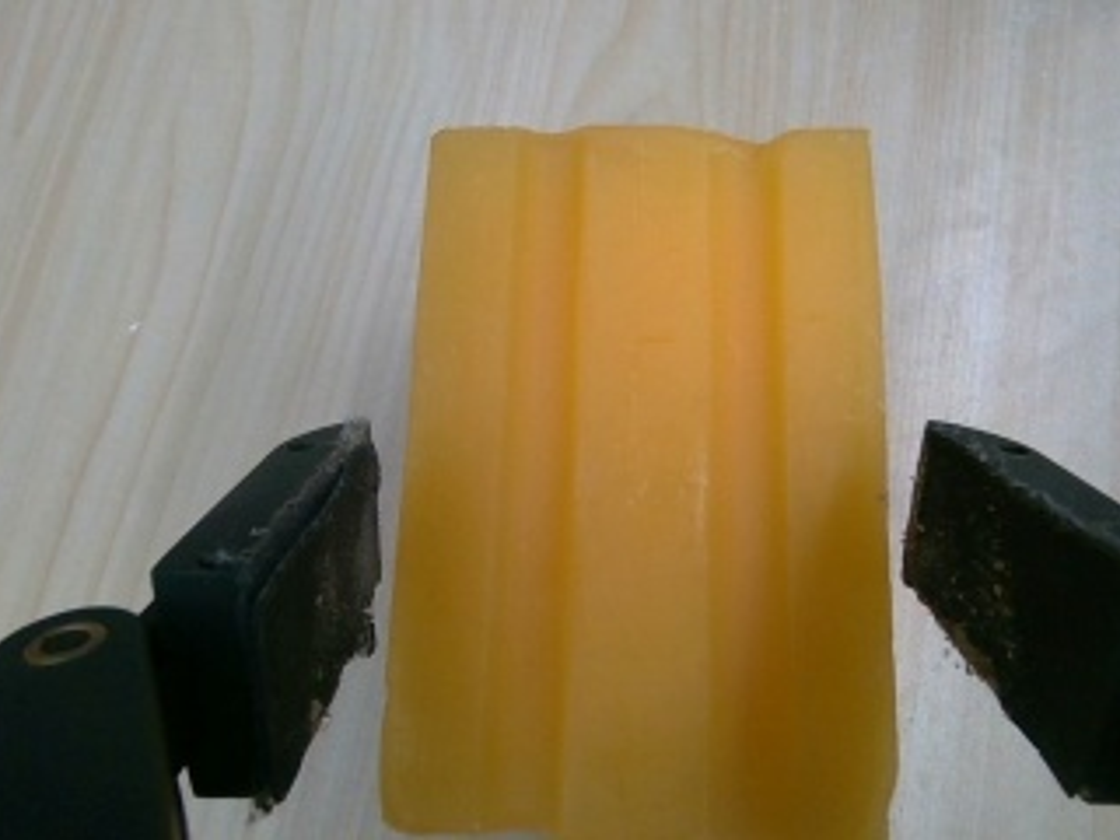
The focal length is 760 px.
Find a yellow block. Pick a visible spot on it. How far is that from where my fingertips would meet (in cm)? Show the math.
Where the fingertips would meet: at (642, 470), depth: about 11.4 cm
Yellow block: at (642, 659), depth: about 10.5 cm
Forward = object depth - fingertip depth = 10.5 - 11.4 = -0.9 cm
Right of the fingertips: about -0.1 cm
Down from the fingertips: about 2.6 cm
Total distance = sqrt(forward^2 + right^2 + down^2) = sqrt((-0.9)^2 + (-0.1)^2 + 2.6^2) = 2.8 cm
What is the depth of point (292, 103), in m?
0.223
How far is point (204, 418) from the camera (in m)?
0.206
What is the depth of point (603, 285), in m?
0.116
